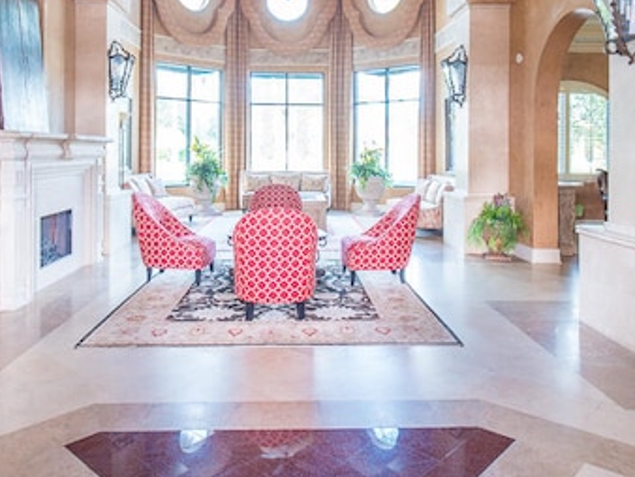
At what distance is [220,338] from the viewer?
163 inches

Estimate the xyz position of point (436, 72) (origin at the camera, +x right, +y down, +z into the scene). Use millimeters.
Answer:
(2293, -3238, 10184)

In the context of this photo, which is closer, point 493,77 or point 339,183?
point 493,77

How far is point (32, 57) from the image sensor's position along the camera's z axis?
17.6 ft

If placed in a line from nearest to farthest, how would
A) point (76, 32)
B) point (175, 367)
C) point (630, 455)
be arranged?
point (630, 455), point (175, 367), point (76, 32)

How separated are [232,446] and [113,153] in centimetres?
573

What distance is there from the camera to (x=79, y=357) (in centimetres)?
374

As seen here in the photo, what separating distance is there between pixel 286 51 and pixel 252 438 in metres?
10.9

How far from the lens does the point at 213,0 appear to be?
11.5 metres

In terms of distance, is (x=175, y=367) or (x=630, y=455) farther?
(x=175, y=367)

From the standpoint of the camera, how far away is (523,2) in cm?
673

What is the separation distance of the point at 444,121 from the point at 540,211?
3.61m

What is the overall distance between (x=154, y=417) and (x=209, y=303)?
2145 millimetres

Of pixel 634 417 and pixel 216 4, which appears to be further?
pixel 216 4

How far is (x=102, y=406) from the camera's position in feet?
10.1

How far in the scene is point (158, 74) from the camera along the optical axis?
11.6 meters

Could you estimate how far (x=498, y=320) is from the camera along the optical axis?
4.67m

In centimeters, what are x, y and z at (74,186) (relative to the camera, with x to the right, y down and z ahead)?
(-284, -62, 620)

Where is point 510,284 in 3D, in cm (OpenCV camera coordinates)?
(202, 45, 590)

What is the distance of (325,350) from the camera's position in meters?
3.96

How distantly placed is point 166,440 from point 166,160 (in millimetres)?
10102

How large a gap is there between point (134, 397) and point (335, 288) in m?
2.72

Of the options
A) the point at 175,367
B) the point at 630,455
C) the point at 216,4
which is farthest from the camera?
the point at 216,4
